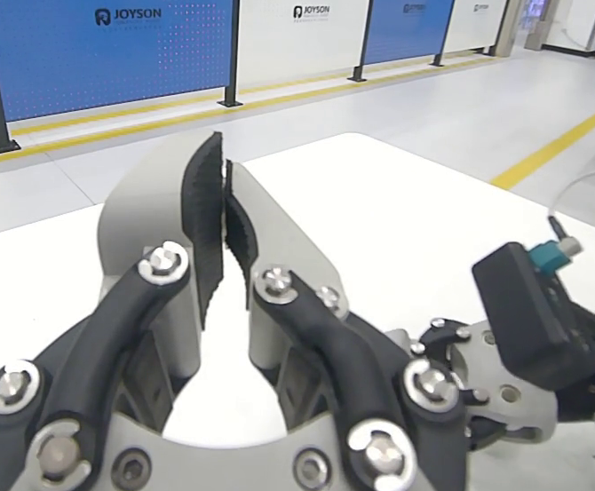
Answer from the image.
Operator: Find the real distance, not the image one, between the spot at pixel x=580, y=386 and the spot at pixel x=428, y=193.
Robot: Approximately 44.7 centimetres
Operator: Is it the case that the spot at pixel x=19, y=225 lies farther from the camera than the spot at pixel x=575, y=264? Yes or no?
Robot: Yes
Operator: please estimate depth for the spot at pixel x=375, y=278
Robot: Approximately 50.3 centimetres
Operator: From where the camera stands, is the spot at pixel x=527, y=175 or the spot at pixel x=428, y=193 closer?
Robot: The spot at pixel x=428, y=193
Operator: Next: the spot at pixel x=284, y=59 or the spot at pixel x=580, y=386, which is closer to the camera?
Robot: The spot at pixel x=580, y=386
Operator: Distance from the spot at pixel x=19, y=225 to the spot at pixel x=284, y=59?
Robot: Approximately 222.8 centimetres
